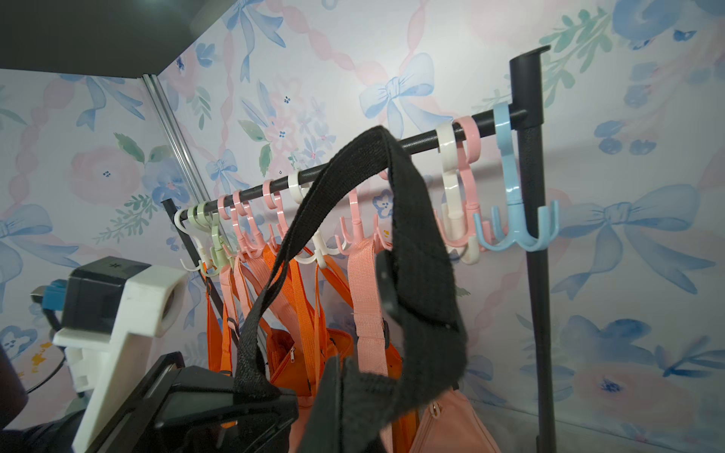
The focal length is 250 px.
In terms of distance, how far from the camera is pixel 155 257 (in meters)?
0.716

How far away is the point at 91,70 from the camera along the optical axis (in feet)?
2.024

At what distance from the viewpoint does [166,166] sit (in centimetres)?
76.0

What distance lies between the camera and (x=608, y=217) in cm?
37.2

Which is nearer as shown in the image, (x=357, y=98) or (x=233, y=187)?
(x=357, y=98)

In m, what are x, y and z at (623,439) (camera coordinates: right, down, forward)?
(0.493, 0.351, 0.449)

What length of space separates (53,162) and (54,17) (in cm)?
27.3

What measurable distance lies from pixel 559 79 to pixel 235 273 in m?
0.568

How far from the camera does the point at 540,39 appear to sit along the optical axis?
13.53 inches

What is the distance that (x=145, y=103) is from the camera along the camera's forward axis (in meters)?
0.726

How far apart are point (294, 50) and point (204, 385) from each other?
570 millimetres

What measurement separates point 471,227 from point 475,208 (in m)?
0.016

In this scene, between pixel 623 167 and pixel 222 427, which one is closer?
pixel 222 427

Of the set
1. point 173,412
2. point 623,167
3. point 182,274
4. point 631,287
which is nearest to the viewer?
point 173,412

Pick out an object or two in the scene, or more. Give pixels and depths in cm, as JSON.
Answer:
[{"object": "pale blue hook", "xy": [517, 231], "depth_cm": 20.7}]

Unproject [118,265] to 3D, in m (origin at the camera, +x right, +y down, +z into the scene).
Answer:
(-0.133, 0.021, 0.147)

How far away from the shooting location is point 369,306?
0.291 m

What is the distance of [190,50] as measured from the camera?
2.192 feet
